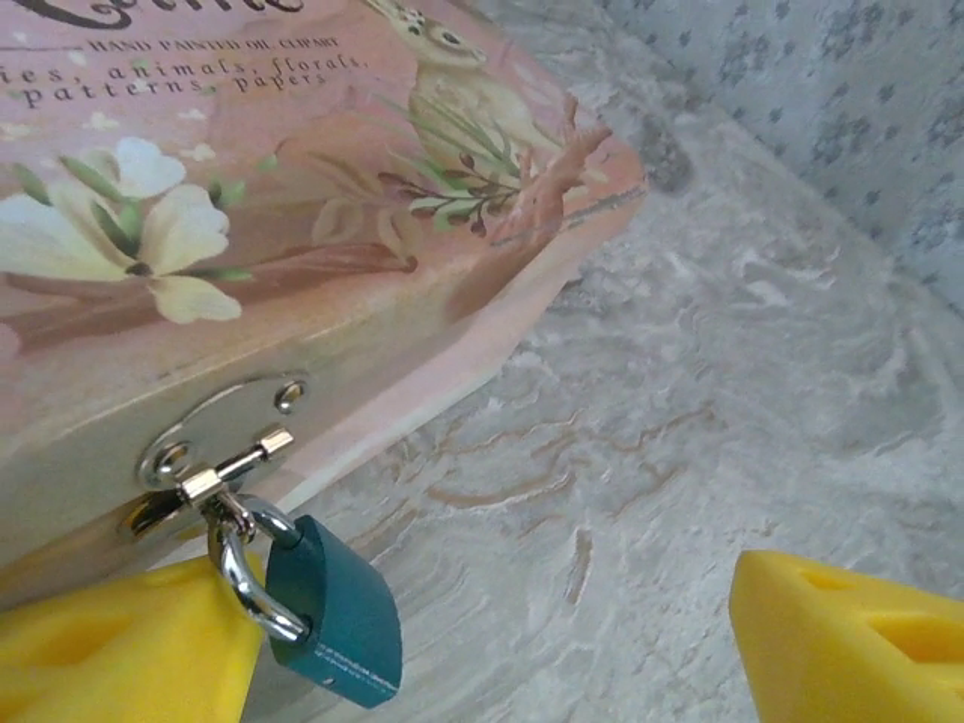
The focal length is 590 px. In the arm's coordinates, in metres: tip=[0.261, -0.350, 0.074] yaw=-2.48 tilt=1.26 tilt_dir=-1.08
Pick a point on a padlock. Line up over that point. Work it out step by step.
Padlock: pixel (344, 618)
Going straight down, the gripper lands at: (367, 675)
Offset right in the image ≈ -0.020 m
Offset up in the image ≈ -0.008 m (measured parallel to the ground, though from here the point appears above the landing spot)
Image right, in the arm's axes = (cos(yaw), sin(yaw)) = (cos(-2.48), sin(-2.48)) = (-0.789, -0.614)
Image up, in the arm's axes = (-sin(yaw), cos(yaw)) = (0.614, -0.789)
Move = offset right · image right + offset up · image up = -0.020 · (-0.789, -0.614) + (-0.008) · (0.614, -0.789) = (0.011, 0.019) m
Target = tip + move = (0.261, -0.350) + (0.011, 0.019) = (0.272, -0.331) m
Length of the move = √(0.011² + 0.019²) = 0.022 m
Lined up to begin with (within 0.02 m)? 0.022 ≥ 0.02, so no
